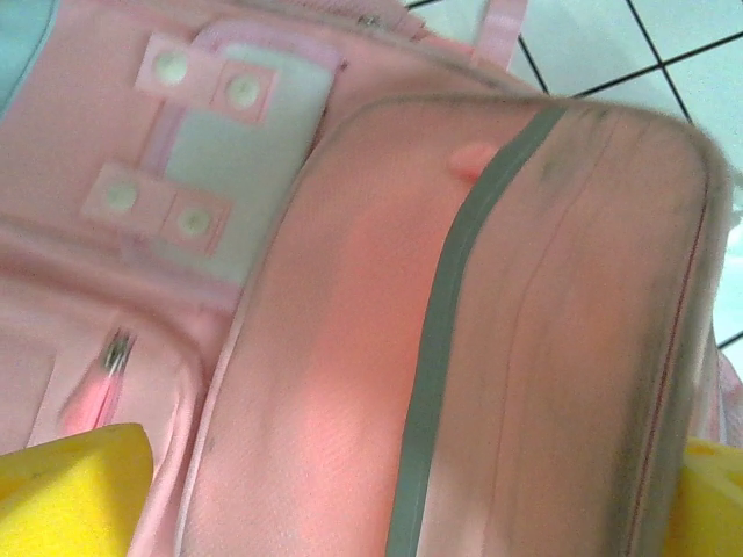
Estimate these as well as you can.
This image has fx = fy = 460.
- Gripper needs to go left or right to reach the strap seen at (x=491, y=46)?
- Right
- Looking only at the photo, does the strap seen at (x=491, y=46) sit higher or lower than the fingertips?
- Higher
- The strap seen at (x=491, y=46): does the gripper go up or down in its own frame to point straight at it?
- Up
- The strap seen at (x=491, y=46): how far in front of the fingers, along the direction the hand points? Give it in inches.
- 11.3 inches
